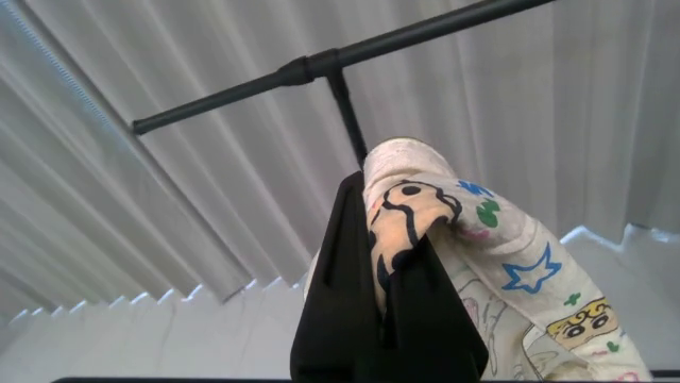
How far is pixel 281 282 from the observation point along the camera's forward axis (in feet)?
5.657

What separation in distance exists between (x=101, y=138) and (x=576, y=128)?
1653 mm

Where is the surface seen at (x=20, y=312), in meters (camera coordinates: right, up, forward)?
(-2.116, -0.786, 2.277)

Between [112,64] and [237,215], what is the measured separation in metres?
0.697

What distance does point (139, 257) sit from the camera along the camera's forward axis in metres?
1.709

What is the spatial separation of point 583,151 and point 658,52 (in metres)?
0.318

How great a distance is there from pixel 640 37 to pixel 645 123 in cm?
27.1

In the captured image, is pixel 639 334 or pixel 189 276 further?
pixel 189 276

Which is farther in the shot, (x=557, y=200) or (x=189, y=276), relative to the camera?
(x=189, y=276)

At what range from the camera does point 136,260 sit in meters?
1.738

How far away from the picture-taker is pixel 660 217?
1.211 m

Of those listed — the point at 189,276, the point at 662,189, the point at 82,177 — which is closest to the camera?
the point at 662,189

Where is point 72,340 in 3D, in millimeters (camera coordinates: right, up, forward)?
(-1516, -839, 1949)

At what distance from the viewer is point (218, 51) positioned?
1.046 metres

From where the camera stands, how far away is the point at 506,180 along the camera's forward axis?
1.218 meters

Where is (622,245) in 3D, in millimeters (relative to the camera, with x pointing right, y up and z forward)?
(1055, -189, 1266)

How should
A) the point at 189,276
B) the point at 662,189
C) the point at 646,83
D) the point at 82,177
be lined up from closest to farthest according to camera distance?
the point at 646,83 < the point at 662,189 < the point at 82,177 < the point at 189,276

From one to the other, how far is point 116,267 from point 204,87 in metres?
1.248

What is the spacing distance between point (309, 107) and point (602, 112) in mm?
894

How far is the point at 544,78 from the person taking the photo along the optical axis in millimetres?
983

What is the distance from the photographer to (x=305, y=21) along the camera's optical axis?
958 mm

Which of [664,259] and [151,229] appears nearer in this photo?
[664,259]

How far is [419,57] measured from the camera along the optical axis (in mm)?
991
